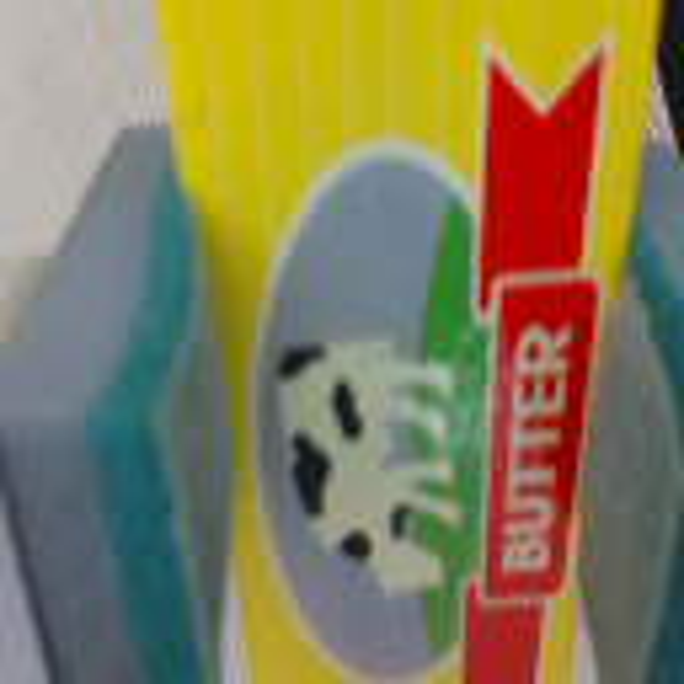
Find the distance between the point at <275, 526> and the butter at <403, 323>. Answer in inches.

1.0 inches

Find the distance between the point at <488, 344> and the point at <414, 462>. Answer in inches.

0.5 inches

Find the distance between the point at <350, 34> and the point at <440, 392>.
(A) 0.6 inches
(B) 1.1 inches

(B) 1.1 inches

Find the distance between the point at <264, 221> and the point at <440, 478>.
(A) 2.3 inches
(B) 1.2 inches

(B) 1.2 inches

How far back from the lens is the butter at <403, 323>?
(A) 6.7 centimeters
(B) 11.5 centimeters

(A) 6.7 centimeters

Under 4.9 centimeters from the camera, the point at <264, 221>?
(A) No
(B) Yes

(A) No

